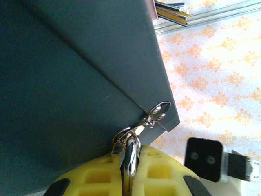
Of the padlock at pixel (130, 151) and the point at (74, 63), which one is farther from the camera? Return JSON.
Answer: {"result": "padlock at pixel (130, 151)"}
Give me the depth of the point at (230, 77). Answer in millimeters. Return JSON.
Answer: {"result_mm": 606}
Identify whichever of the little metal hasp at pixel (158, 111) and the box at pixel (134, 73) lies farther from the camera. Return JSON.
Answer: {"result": "little metal hasp"}
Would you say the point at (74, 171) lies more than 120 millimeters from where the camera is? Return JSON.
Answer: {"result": false}
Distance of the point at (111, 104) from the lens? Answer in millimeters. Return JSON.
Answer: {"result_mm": 70}
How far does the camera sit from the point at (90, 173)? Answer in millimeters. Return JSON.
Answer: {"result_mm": 69}
